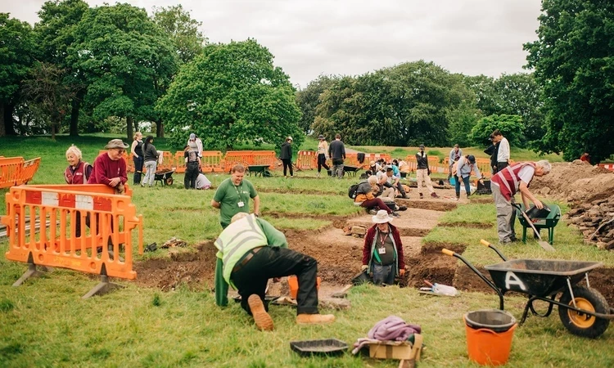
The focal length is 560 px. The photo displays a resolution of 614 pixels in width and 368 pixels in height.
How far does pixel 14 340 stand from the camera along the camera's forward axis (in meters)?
5.69

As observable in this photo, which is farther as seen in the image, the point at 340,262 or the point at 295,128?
the point at 295,128

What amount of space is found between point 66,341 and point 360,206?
1117cm

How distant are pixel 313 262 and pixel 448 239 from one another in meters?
6.11

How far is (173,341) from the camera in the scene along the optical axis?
222 inches

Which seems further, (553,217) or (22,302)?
(553,217)

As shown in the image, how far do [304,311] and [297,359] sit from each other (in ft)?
3.37

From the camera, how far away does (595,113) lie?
29.3 metres

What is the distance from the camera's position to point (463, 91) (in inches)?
2817

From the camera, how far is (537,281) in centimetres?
564

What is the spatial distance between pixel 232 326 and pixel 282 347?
0.88m

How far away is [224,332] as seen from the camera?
5.86 meters

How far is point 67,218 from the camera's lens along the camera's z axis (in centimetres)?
1199

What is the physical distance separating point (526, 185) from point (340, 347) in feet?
20.1

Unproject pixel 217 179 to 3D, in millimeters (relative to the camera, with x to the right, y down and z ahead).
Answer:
(-3902, -196, 24266)

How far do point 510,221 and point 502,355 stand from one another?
237 inches

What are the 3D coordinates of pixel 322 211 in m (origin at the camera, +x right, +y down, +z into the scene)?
(0.42, 0.77, 15.59)

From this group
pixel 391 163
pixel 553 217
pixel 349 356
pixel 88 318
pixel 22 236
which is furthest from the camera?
pixel 391 163

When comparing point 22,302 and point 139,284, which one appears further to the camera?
point 139,284

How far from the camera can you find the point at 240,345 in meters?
5.45

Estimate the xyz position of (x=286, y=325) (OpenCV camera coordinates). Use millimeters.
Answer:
(-220, 1547, 6109)

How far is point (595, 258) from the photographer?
30.2 feet

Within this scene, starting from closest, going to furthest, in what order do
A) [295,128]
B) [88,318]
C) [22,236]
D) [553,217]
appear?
[88,318]
[22,236]
[553,217]
[295,128]
